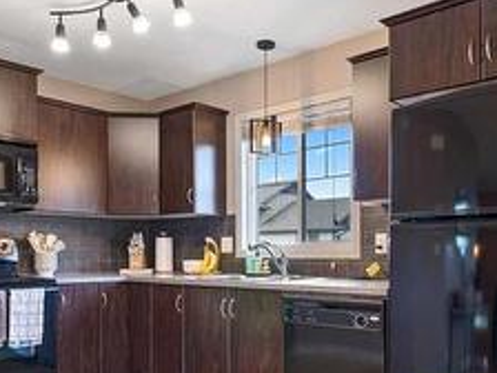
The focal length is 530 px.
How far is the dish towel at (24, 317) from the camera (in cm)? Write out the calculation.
Endpoints: (27, 288), (25, 348)
True size: about 36.6 cm
Size in pixels = sqrt((27 - 25)^2 + (348 - 288)^2) = 60 px
Distance = focal length * true size / size in pixels = 530 * 36.6 / 60 = 323.3 cm
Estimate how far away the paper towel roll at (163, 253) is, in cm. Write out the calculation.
Endpoints: (164, 232), (164, 273)
True size: about 33.8 cm
Size in pixels = 273 - 232 = 41 px
Distance = focal length * true size / size in pixels = 530 * 33.8 / 41 = 436.9 cm
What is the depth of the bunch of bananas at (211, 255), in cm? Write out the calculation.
Endpoints: (212, 237), (208, 274)
True size: about 28.7 cm
Size in pixels = sqrt((212 - 208)^2 + (274 - 237)^2) = 37 px
Distance = focal length * true size / size in pixels = 530 * 28.7 / 37 = 411.1 cm
